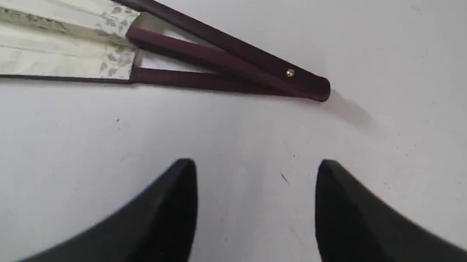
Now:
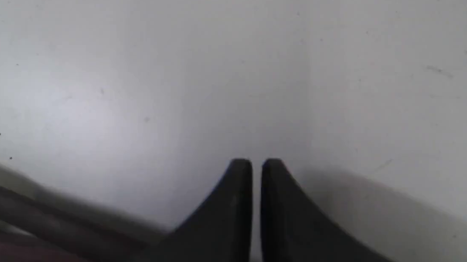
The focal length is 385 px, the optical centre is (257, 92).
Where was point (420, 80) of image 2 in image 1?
[412, 9]
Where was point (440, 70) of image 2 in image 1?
[423, 6]
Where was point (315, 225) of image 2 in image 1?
on the gripper
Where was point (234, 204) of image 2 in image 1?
on the gripper
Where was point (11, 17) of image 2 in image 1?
out of view
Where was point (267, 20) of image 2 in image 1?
out of view
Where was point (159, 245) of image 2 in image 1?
on the gripper
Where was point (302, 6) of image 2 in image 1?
out of view
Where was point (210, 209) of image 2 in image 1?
on the gripper
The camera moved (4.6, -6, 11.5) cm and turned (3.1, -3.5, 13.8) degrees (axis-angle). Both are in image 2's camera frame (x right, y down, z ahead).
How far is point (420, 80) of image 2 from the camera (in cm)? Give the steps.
In image 1: (412, 9)
Lens distortion: small
Corrected for the turn = (412, 9) rotated by (-3.1, 3.5, -13.8) degrees = (415, -9)
Disparity in y = -9 - 80 = -89 px
Pixels from centre = -9 - 92 = -101 px
Depth = (focal length · move down - pixels from centre · move ahead) / disparity = (385 · (-6) - (-101) · 11.5) / (-89) = (-2310 - (-1161.5)) / (-89) = -1148.5 / (-89) = 12.9 cm
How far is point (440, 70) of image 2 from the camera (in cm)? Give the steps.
In image 1: (423, 6)
Lens distortion: small
Corrected for the turn = (423, 6) rotated by (-3.1, 3.5, -13.8) degrees = (426, -15)
Disparity in y = -15 - 70 = -85 px
Pixels from centre = -15 - 92 = -107 px
Depth = (focal length · move down - pixels from centre · move ahead) / disparity = (385 · (-6) - (-107) · 11.5) / (-85) = (-2310 - (-1230.5)) / (-85) = -1079.5 / (-85) = 12.7 cm
